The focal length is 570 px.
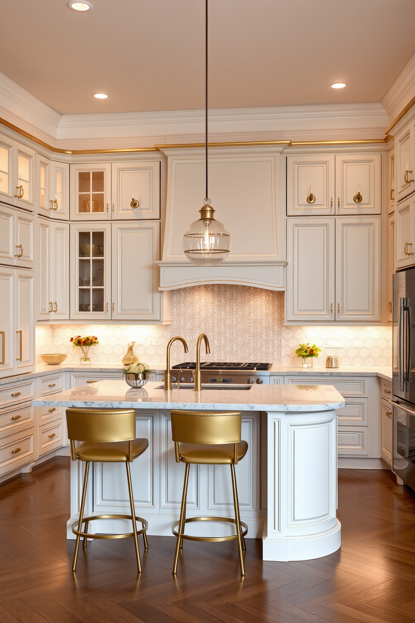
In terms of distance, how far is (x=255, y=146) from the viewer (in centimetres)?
562

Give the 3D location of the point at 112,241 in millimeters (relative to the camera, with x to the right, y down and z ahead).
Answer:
(-1002, -741, 6012)

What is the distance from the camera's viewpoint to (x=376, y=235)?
223 inches

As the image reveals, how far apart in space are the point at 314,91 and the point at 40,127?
9.02 ft

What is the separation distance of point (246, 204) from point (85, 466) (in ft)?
10.2

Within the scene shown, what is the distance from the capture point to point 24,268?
17.4 feet

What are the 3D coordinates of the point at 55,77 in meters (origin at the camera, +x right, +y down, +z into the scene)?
(-1.33, -2.04, 4.96)

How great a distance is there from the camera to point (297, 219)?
5.74m

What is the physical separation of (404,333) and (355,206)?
1675mm

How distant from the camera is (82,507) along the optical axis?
3438 millimetres

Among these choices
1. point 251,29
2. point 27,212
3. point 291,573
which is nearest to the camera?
point 291,573

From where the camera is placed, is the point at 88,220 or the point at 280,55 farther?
the point at 88,220

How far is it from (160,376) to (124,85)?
108 inches

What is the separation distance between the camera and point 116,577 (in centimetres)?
318

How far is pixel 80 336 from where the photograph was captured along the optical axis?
6.32 m

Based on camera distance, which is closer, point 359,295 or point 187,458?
point 187,458

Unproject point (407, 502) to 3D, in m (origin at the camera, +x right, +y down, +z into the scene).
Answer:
(1.57, 1.49, 4.46)

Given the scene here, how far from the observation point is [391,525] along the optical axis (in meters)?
3.96

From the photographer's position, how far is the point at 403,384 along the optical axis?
4.57 m

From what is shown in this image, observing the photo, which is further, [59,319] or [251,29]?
[59,319]

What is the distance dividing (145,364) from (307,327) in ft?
8.68

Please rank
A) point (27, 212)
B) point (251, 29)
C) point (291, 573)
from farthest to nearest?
point (27, 212)
point (251, 29)
point (291, 573)

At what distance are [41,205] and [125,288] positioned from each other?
1.18m
